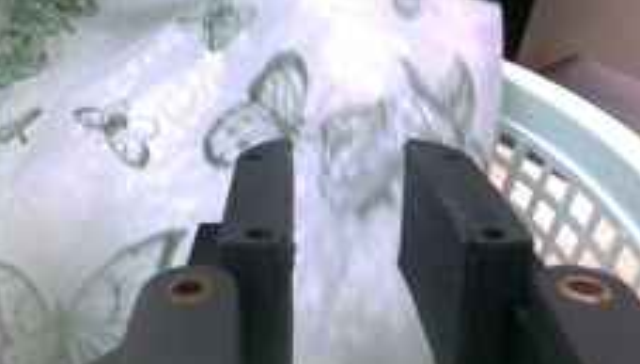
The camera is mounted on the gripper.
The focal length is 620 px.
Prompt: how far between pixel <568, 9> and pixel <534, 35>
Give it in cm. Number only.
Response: 14.4

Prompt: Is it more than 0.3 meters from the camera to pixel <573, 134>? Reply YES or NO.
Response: NO

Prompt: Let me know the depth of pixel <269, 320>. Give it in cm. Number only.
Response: 7.6

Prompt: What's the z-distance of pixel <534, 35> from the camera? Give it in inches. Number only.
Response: 72.8

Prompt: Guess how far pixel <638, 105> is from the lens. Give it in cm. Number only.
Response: 200.9

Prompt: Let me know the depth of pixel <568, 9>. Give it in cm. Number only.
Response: 172.1

